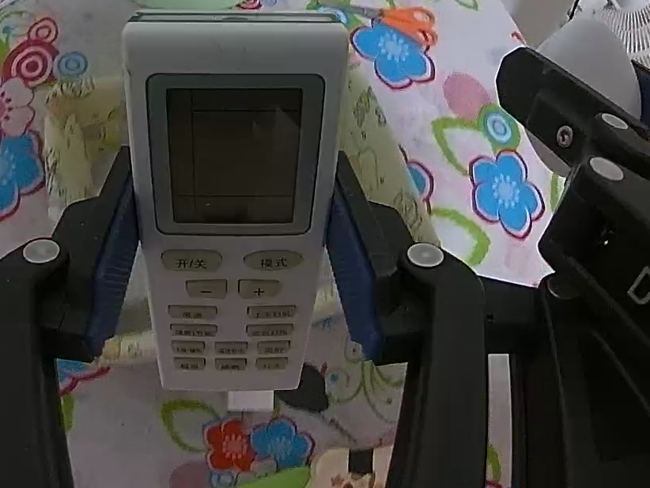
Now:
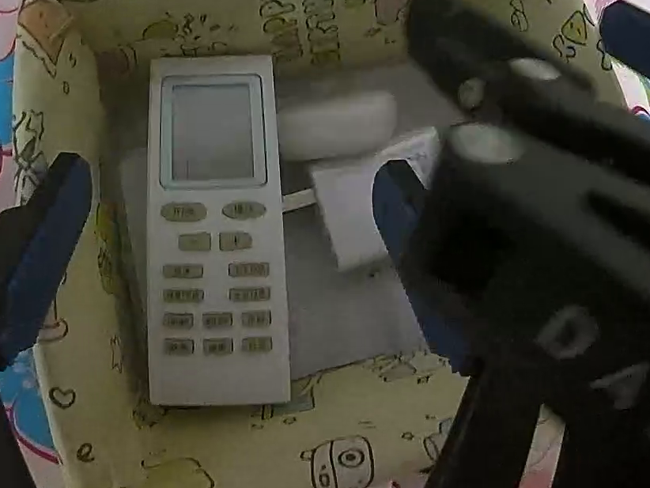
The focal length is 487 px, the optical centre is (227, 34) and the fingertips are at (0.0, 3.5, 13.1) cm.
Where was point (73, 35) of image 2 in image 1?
[72, 117]
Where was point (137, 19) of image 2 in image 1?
[106, 107]
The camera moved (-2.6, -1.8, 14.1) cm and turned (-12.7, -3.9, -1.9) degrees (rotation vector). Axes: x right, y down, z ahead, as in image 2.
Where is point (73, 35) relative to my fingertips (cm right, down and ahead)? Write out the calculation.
Same point in image 1: (72, 117)
Lens distortion: too large to triangulate
Depth ≈ 14.9 cm
Right of the camera ≈ -4.9 cm
Down from the camera ≈ 0.1 cm
From the fingertips = (right, down, depth) - fingertips = (-4.9, 0.1, 14.9) - (0.0, 3.5, 13.1) = (-4.9, -3.4, 1.8) cm
Between the fingers? no
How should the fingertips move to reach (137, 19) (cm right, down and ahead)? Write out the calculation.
Same point in image 1: (106, 107)
Lens distortion: too large to triangulate
Depth ≈ 15.2 cm
Right of the camera = (x - centre x) · depth / focal length = (137 - 227) · 15.2 / 487 = -2.8 cm
Down from the camera = (y - centre y) · depth / focal length = (19 - 34) · 15.2 / 487 = -0.5 cm
From the fingertips = (right, down, depth) - fingertips = (-2.8, -0.5, 15.2) - (0.0, 3.5, 13.1) = (-2.8, -4.0, 2.1) cm
Between the fingers? no
